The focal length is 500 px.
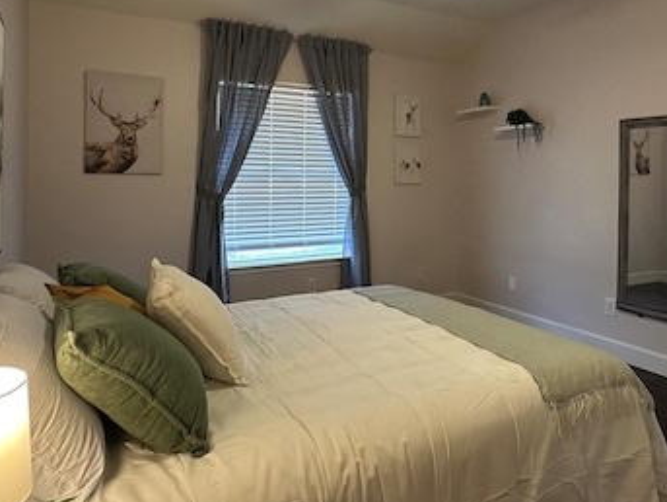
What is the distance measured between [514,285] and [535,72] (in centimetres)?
183

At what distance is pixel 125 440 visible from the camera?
144 centimetres

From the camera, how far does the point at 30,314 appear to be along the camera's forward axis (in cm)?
144

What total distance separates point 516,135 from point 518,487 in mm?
3273

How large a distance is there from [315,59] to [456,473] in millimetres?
3385

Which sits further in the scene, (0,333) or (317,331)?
(317,331)

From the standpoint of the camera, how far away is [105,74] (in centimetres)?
343

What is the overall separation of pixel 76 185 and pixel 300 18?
6.73 ft

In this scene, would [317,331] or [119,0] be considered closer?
[317,331]

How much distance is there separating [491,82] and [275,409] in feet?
12.5

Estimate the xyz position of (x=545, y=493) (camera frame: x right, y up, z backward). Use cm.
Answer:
(65, -71, -162)

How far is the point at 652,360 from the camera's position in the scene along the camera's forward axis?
3390 mm

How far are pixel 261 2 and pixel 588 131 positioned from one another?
2.63 m

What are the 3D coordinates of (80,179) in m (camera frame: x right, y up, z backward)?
(-1.73, 0.52, -3.49)

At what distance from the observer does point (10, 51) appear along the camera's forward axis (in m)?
2.17

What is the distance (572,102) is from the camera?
364 cm

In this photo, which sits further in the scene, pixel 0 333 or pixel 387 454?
pixel 387 454

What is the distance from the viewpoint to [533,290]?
4.23 meters

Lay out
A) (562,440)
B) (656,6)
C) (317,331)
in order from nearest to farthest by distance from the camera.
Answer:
(562,440) < (317,331) < (656,6)

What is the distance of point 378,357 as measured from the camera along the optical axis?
1.90 m

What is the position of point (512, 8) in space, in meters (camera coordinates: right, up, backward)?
(1.50, 2.04, -3.84)

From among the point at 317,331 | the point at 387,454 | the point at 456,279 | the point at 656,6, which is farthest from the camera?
the point at 456,279

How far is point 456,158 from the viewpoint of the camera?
485 centimetres
